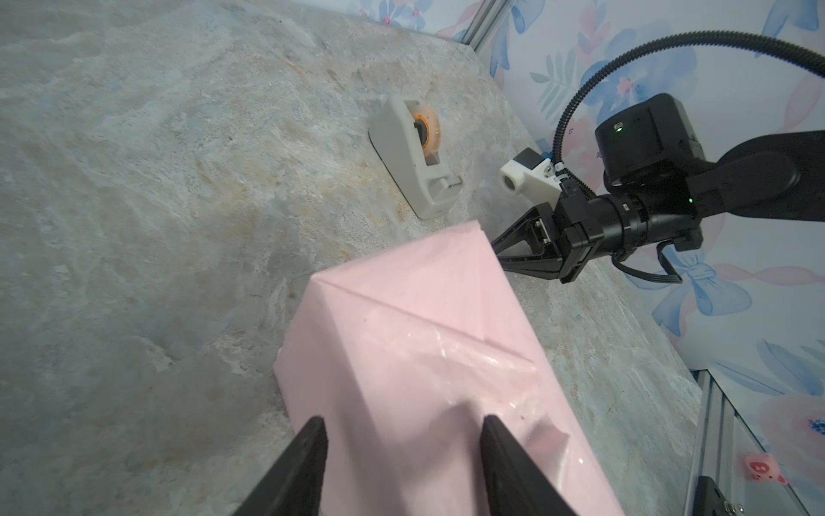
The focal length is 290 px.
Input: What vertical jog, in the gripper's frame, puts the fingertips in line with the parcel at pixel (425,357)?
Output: I'd say 2.1 centimetres up.
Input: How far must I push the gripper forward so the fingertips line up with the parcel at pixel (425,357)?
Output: 0.7 centimetres or so.
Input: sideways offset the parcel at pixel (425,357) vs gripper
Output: From here, 0.6 centimetres to the right.
